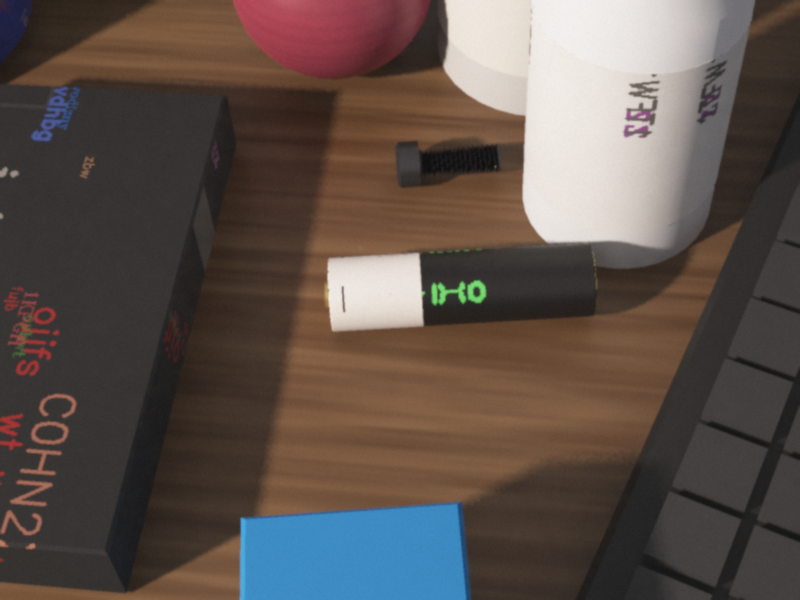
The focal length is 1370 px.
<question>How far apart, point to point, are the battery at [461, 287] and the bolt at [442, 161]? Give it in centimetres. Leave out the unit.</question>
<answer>4.9</answer>
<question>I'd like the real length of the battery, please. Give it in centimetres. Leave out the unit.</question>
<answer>6.6</answer>
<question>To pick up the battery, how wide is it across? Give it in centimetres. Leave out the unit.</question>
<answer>1.8</answer>
